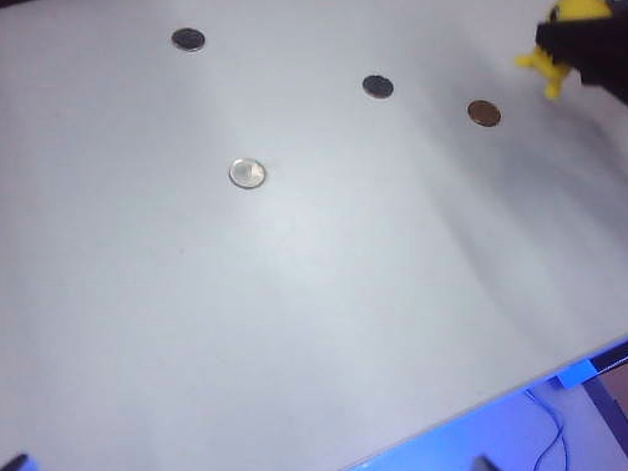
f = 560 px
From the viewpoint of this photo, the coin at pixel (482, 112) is 13.4 inches away.
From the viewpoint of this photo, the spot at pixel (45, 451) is 8.2 inches away.
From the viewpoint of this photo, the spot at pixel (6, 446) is 8.2 inches away.
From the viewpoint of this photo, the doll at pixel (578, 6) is 10.9 inches away.
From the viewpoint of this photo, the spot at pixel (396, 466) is 37.6 inches away.
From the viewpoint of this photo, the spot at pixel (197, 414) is 8.8 inches away.
